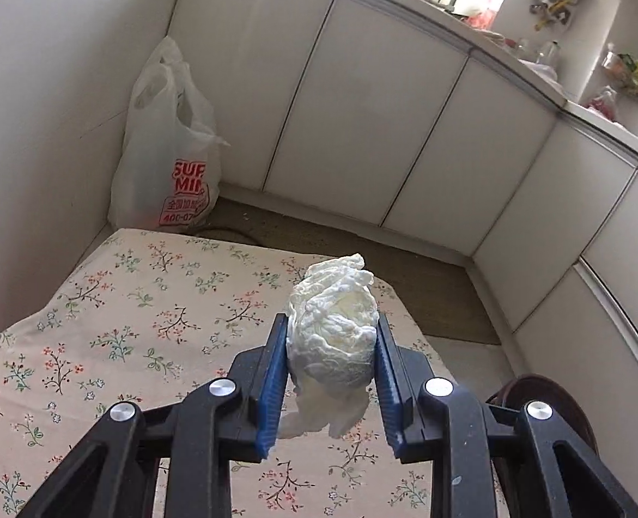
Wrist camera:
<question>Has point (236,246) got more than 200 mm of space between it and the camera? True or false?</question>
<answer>True.</answer>
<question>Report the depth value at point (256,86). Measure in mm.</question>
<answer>About 790 mm.</answer>
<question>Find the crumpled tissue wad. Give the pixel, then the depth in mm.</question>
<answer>(332,340), 109 mm</answer>
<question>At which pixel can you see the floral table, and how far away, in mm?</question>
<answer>(120,345), 311 mm</answer>
